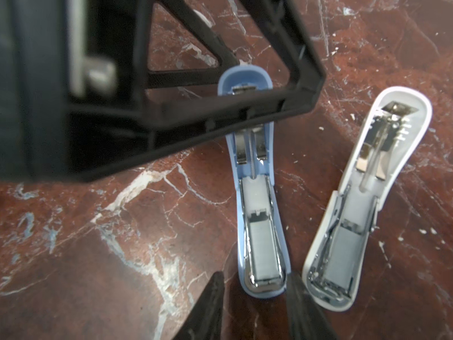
Seen by the camera, which item is not farther right, the white stapler at (x=364, y=206) or the blue stapler at (x=257, y=206)?
the blue stapler
If a spotlight sweeping sideways lit the white stapler at (x=364, y=206) first and then the blue stapler at (x=257, y=206), which way was it moving, right or left?
left
